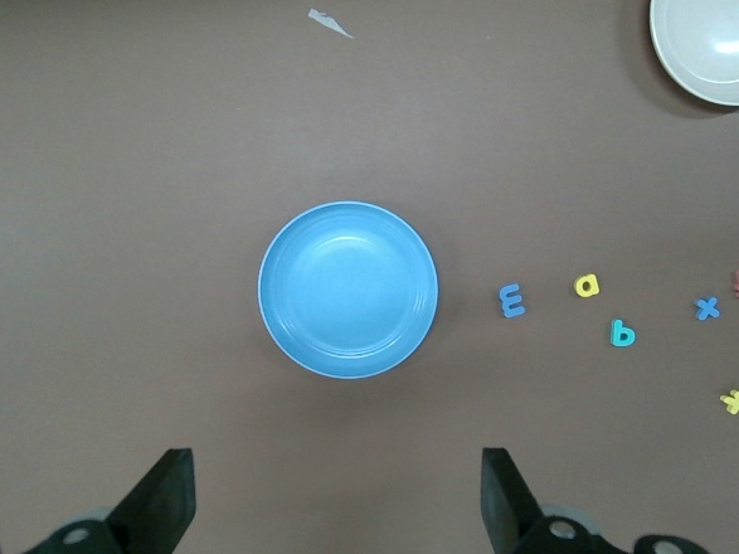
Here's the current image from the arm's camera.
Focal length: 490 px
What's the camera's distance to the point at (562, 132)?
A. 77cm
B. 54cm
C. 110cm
B. 54cm
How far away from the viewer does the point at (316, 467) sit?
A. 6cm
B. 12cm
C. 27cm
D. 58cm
D. 58cm
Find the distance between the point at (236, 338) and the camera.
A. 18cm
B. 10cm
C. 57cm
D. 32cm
C. 57cm
